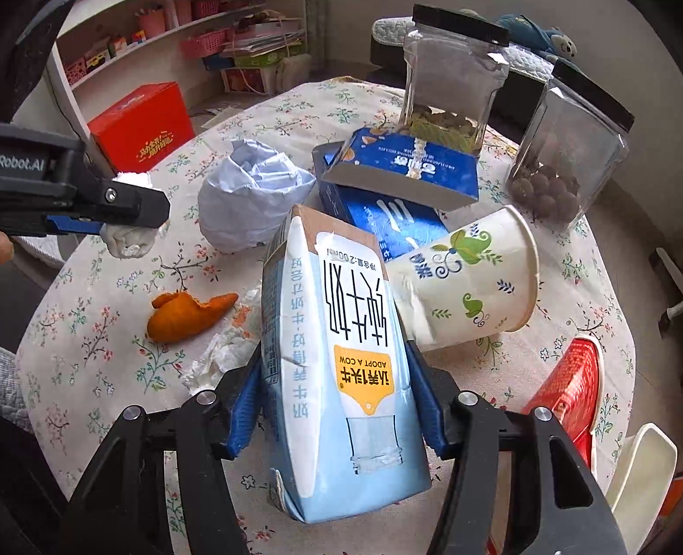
1. How far does the camera sit from the spot at pixel [187, 282] (cm)? Format: JSON
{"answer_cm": 18.3}
2. what is distance of the spot at pixel [198, 264] to the camera
Report lengths in cm. Format: JSON
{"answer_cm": 19.1}
3. How much distance separates the camera from the spot at pixel [320, 206] (cm)? Format: JSON
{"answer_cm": 21.6}
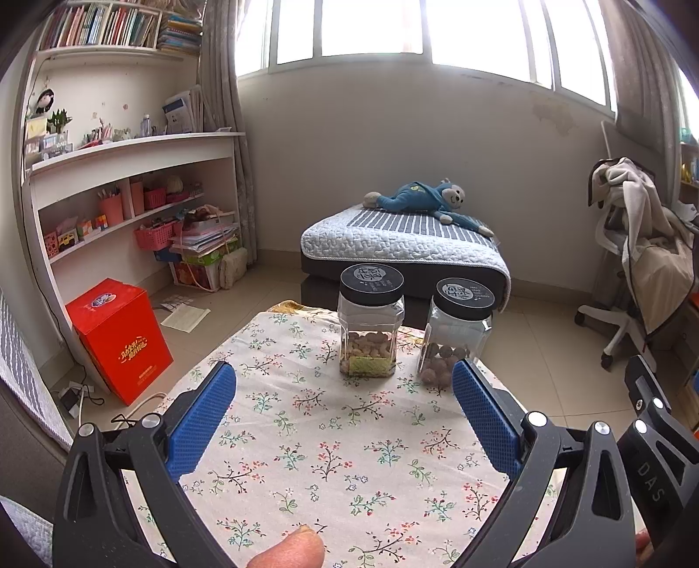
4. How far does the camera sit from the spot at pixel [291, 94] (cm)? Format: JSON
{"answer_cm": 102.2}
5. what is distance of the spot at pixel [133, 181] to the camera
Report lengths in cm. Format: JSON
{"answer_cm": 84.0}
6. How much distance separates the camera from the spot at pixel [128, 230] (cm)? Format: JSON
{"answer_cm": 96.1}
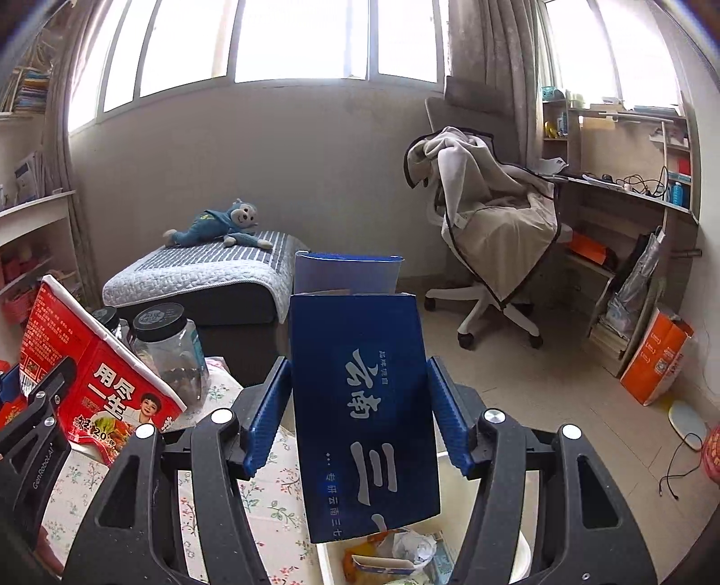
7. How far does the camera sit from the spot at pixel [291, 478] (cm)? Format: JSON
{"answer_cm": 29.0}
8. what is distance of the spot at pixel [414, 89] to the camera
Report lengths in cm. Format: JSON
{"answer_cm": 103.3}
9. How much distance separates the camera from the spot at pixel [336, 230] (cm)? Format: JSON
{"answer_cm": 123.8}
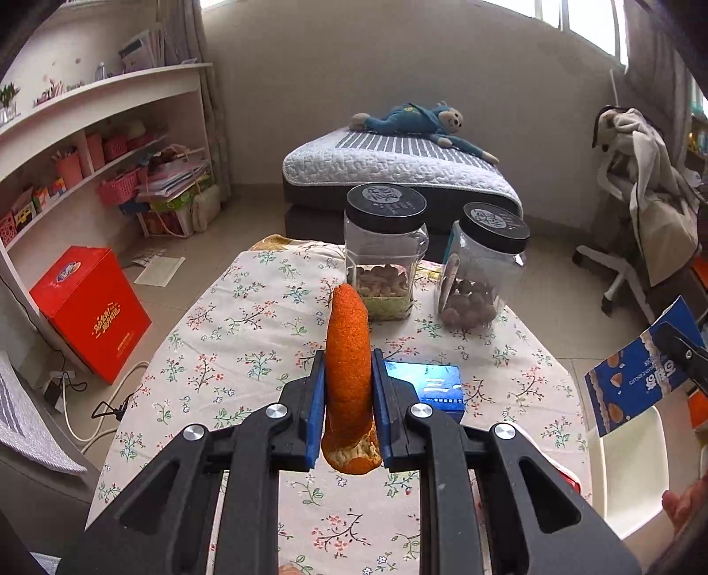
10. How far does the camera sit from the spot at pixel [571, 185] (cm)? Format: JSON
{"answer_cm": 90.8}
11. what is distance of the spot at pixel [419, 415] to the camera
Report lengths in cm. Format: JSON
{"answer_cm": 7.4}
12. How much distance separates the camera from the spot at pixel [387, 456] (cm)? Format: JSON
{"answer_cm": 6.5}
